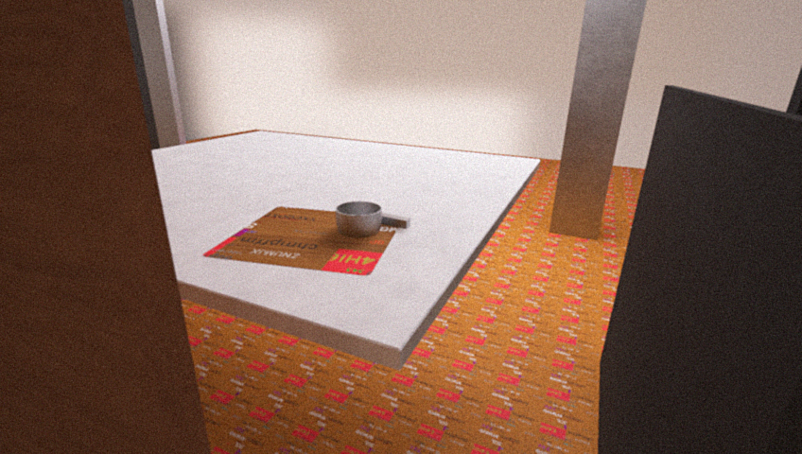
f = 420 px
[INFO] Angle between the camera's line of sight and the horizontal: 21 deg
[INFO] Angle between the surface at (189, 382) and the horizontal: 90 deg
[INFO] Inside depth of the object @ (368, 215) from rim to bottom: 0.037 metres
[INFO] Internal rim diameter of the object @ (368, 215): 0.079 metres
